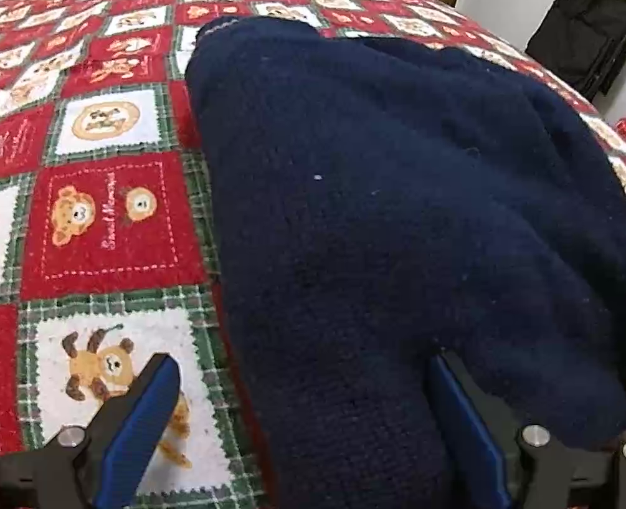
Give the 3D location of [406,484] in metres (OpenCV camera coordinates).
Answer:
(0.021, 0.051, 0.073)

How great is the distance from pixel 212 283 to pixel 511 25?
2.68 m

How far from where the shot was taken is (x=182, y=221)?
0.18 m

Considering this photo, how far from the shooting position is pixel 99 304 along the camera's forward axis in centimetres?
14.7

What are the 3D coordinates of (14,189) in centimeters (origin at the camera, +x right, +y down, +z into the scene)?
(-18.3, -4.1, 17.9)

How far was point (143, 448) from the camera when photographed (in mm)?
80

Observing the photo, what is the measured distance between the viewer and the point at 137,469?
7.4 centimetres

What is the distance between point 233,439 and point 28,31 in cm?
61.8

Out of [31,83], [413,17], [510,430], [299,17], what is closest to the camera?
[510,430]

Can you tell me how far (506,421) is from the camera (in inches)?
2.85

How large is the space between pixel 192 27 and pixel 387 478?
44.0 centimetres

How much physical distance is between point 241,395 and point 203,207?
3.92 inches

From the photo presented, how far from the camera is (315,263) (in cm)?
9.6

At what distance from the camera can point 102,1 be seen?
1.442 ft

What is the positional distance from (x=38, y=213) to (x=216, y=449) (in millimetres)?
157

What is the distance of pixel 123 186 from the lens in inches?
7.55

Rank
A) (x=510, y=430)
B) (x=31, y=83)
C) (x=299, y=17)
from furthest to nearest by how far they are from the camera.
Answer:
(x=299, y=17)
(x=31, y=83)
(x=510, y=430)

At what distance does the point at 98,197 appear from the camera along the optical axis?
0.606ft

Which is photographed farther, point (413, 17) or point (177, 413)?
point (413, 17)

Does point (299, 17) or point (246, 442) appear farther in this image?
point (299, 17)

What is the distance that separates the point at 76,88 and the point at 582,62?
2.06 m

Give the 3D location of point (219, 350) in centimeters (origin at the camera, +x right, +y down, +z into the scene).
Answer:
(-3.7, 3.9, 14.7)

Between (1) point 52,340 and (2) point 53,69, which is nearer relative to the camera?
(1) point 52,340
